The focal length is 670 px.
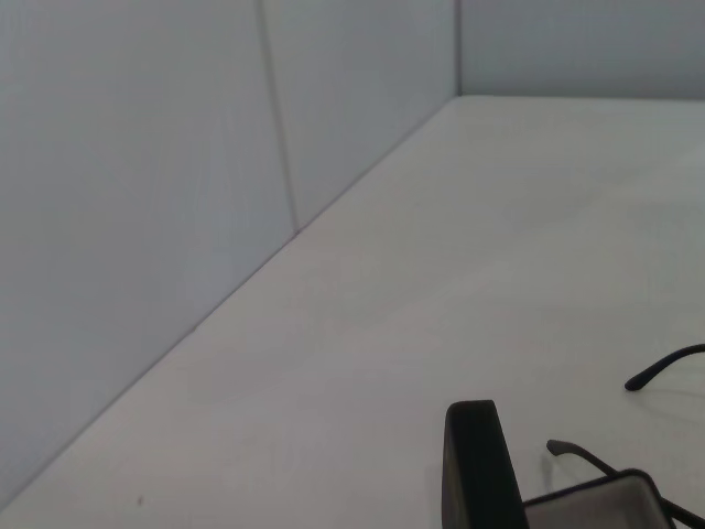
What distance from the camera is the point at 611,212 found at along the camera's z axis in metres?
0.539

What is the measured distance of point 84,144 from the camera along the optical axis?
344mm

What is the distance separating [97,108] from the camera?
1.140 ft

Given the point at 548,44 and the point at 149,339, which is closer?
the point at 149,339

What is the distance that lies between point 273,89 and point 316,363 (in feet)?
0.659

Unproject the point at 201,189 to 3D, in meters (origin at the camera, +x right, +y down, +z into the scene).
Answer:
(-0.092, -0.050, 0.430)

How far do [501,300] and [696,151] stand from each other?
291 mm

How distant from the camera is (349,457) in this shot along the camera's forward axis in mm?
356

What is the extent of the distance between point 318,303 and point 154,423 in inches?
5.53

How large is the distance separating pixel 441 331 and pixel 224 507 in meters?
0.175

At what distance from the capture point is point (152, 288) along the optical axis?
0.405m

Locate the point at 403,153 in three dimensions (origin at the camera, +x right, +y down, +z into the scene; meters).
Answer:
(0.060, -0.117, 0.689)

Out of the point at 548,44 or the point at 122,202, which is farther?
the point at 548,44

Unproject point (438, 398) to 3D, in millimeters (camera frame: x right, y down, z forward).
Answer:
(54, 75, 384)

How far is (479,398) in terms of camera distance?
381 millimetres

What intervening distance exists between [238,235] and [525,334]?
0.206 metres

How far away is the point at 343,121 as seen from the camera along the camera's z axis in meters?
0.584

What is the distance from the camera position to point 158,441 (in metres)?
0.384

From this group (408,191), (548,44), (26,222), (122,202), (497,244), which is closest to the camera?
(26,222)

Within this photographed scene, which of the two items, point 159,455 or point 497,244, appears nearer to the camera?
point 159,455

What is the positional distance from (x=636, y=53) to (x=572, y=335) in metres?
0.436

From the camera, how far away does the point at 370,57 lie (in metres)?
0.613

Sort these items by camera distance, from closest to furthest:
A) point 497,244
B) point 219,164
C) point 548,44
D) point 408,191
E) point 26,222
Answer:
1. point 26,222
2. point 219,164
3. point 497,244
4. point 408,191
5. point 548,44
